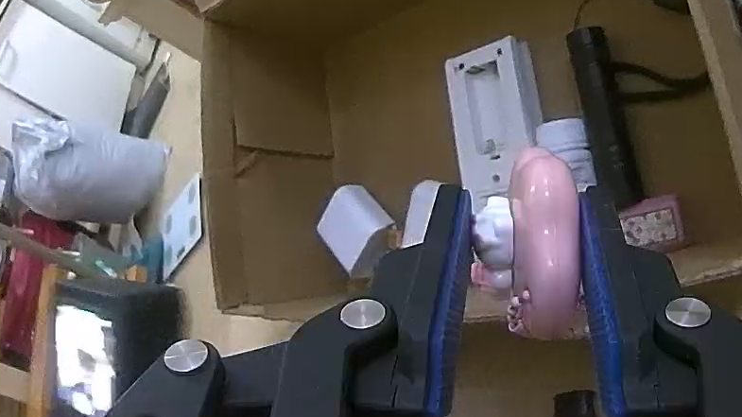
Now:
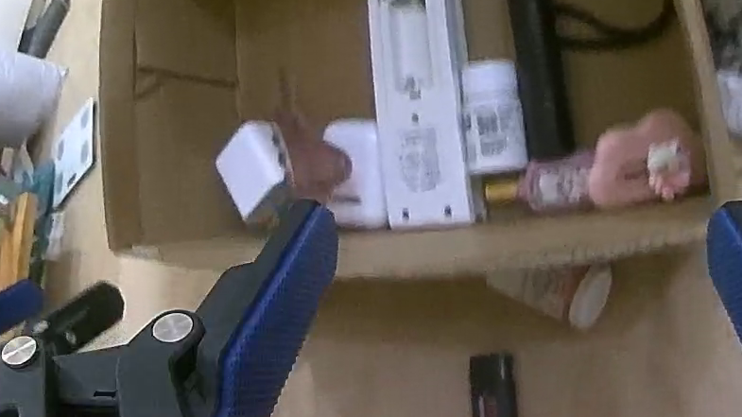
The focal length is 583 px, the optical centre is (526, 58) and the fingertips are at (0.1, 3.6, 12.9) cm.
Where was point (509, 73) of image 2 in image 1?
[580, 129]
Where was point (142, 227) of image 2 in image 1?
[248, 289]
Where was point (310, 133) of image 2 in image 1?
[401, 197]
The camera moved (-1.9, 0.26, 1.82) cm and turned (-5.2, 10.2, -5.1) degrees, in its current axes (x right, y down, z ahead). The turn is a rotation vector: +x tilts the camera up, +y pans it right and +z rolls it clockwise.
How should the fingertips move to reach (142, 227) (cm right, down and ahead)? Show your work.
Same point in image 1: (248, 289)
Lens distortion: too large to triangulate
Depth ≈ 24.3 cm
Right of the camera ≈ -19.8 cm
Down from the camera ≈ 8.7 cm
From the fingertips = (right, down, depth) - fingertips = (-19.8, 8.7, 24.3) - (0.1, 3.6, 12.9) = (-19.9, 5.1, 11.4) cm
Between the fingers? no
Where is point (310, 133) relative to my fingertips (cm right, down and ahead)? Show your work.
Same point in image 1: (401, 197)
Lens distortion: too large to triangulate
Depth ≈ 27.1 cm
Right of the camera ≈ -10.6 cm
Down from the camera ≈ 3.7 cm
From the fingertips = (right, down, depth) - fingertips = (-10.6, 3.7, 27.1) - (0.1, 3.6, 12.9) = (-10.7, 0.1, 14.2) cm
Between the fingers? no
